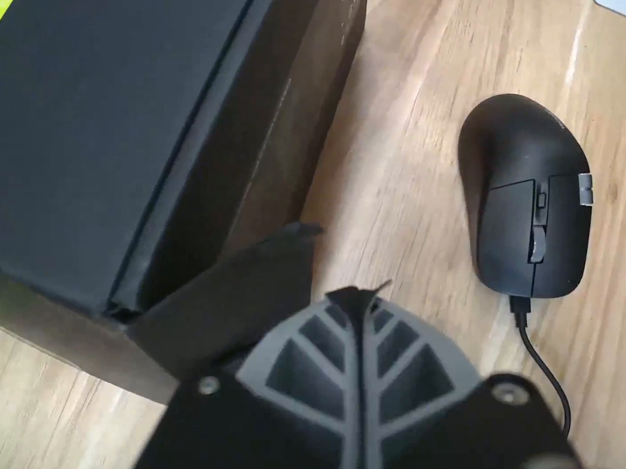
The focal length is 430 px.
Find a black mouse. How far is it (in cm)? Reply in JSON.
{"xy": [525, 171], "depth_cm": 22.2}
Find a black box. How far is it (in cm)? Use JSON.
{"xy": [132, 128], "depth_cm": 10.0}
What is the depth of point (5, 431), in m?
0.204
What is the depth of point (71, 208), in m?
0.093
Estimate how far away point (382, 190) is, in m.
0.259
